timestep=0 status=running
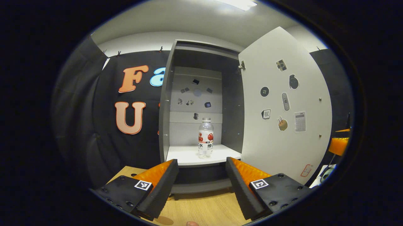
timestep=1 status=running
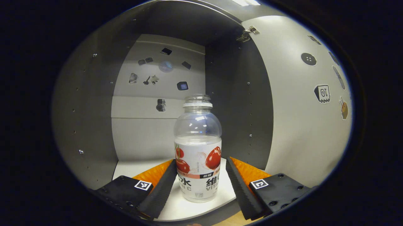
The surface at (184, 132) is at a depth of 11.6 cm.
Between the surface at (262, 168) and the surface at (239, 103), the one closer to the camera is the surface at (262, 168).
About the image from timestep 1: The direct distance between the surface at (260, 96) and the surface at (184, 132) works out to 20.5 cm.
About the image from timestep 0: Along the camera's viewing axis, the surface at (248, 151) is 35.6 cm out.
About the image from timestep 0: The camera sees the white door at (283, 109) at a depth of 22.6 cm.
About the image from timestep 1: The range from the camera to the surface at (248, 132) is 23.6 cm.
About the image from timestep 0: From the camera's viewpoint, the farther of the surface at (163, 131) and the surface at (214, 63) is the surface at (214, 63).
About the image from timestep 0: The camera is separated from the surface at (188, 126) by 63.8 cm.
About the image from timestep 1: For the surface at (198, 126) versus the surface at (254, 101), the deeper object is the surface at (254, 101).
